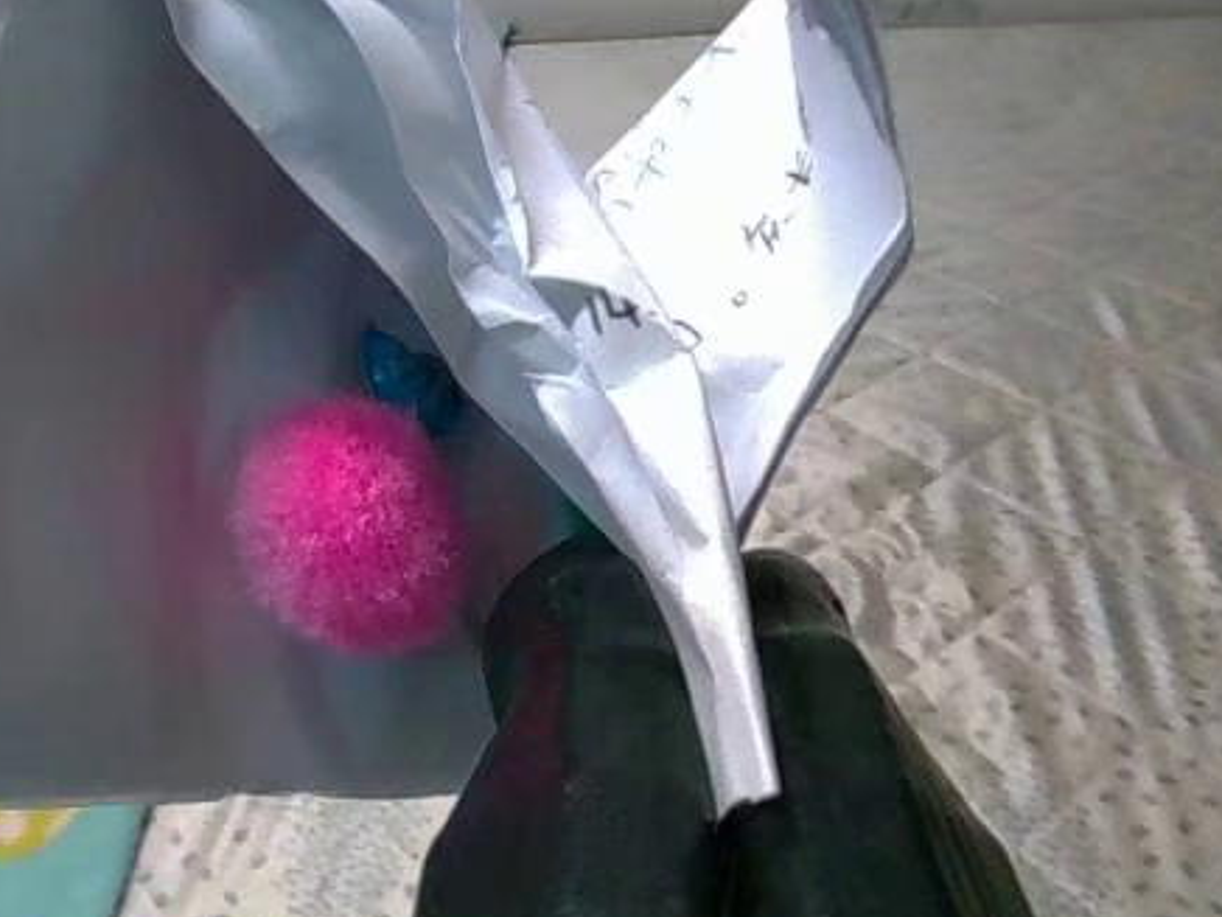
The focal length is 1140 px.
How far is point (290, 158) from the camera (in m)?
0.089
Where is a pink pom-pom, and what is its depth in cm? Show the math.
Position in the image: (348, 520)
Edge pixels: (338, 399), (356, 651)
Size in pixels = √((356 − 338)² + (651 − 399)²) = 253 px
Real size ≈ 2.4 cm
Distance = focal length × real size / size in pixels = 1140 × 2.4 / 253 = 10.8 cm
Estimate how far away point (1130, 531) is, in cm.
61.2
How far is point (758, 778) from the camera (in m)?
0.063
